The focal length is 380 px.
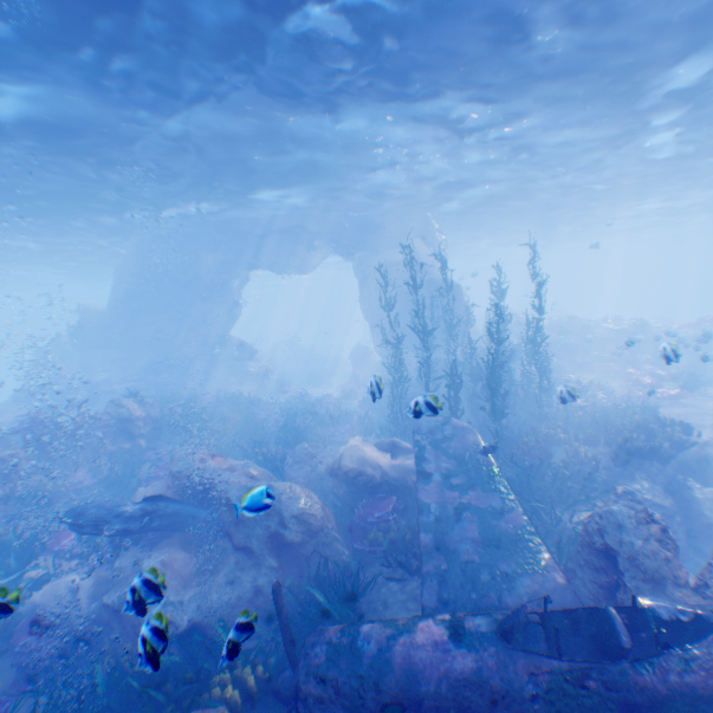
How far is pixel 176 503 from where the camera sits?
10293mm

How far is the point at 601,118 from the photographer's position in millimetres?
14969

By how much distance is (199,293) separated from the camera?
27132 mm

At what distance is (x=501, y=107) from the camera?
43.9 ft

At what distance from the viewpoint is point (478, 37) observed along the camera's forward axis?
975cm

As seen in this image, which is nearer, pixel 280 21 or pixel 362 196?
pixel 280 21

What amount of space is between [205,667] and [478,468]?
22.6 ft

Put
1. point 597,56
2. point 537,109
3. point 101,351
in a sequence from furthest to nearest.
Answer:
point 101,351
point 537,109
point 597,56

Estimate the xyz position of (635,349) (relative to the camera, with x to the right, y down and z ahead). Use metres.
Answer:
(20.07, -0.53, 27.42)

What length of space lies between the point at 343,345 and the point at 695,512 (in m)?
39.1

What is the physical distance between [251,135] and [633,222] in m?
40.9

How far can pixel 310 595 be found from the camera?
8.67m

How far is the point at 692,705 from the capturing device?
4.40m

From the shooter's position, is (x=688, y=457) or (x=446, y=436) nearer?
(x=446, y=436)

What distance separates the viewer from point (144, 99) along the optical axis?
11.1m

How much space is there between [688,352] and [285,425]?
1080 inches

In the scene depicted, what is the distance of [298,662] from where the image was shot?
19.0ft

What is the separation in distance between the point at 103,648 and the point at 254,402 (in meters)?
12.9

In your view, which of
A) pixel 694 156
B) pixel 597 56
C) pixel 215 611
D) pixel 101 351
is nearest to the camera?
pixel 215 611

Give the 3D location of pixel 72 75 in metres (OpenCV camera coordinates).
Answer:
(-7.46, -7.39, 9.78)

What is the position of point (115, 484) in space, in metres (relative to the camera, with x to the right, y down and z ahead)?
(-8.58, 4.53, 13.42)

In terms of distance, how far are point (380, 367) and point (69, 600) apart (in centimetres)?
2406

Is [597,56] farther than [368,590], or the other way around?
[597,56]
